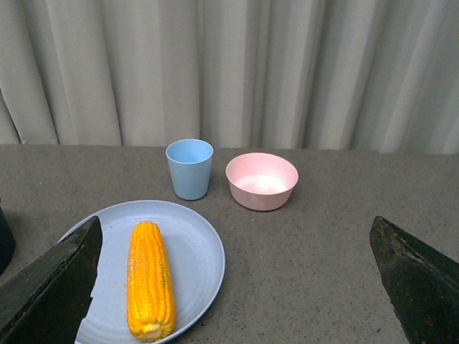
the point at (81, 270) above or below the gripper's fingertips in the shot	below
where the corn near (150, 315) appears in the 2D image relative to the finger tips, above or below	below
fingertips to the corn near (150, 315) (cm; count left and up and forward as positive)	+6.0, -23.2, +12.1
